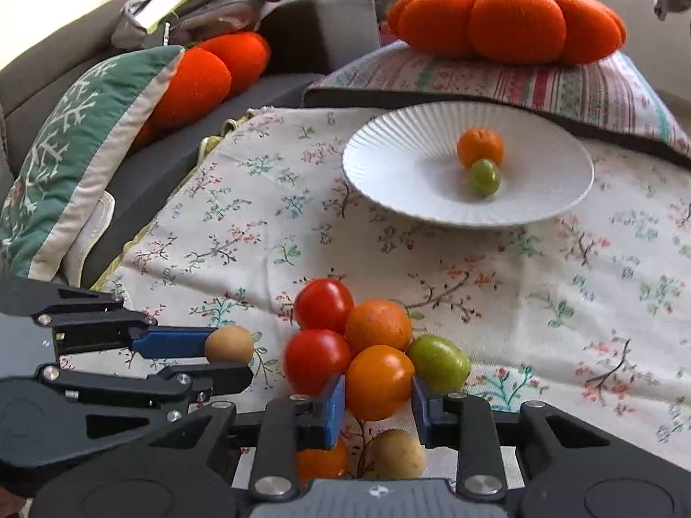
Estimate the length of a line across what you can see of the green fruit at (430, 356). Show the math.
Actual size ≈ 3.5 cm
Endpoints: (412, 341), (463, 384)
Size in pixels = √((463 - 412)² + (384 - 341)²) = 67 px
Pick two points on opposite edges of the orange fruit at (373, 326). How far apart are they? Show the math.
Actual size ≈ 3.6 cm
Endpoints: (345, 329), (410, 323)
Size in pixels = √((410 - 345)² + (329 - 323)²) = 65 px
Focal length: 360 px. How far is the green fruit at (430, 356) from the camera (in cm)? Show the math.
Distance from the camera = focal length · actual size / size in pixels = 360 · 3.5 / 67 = 18.8 cm
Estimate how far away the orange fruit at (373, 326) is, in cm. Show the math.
Distance from the camera = focal length · actual size / size in pixels = 360 · 3.6 / 65 = 19.9 cm
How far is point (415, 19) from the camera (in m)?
0.363
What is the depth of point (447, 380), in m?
0.173
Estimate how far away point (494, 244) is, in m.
0.250
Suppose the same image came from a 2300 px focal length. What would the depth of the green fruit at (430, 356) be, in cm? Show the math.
Distance from the camera = focal length · actual size / size in pixels = 2300 · 3.5 / 67 = 120.1 cm
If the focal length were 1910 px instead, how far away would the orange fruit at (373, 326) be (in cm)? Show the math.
Distance from the camera = focal length · actual size / size in pixels = 1910 · 3.6 / 65 = 105.8 cm
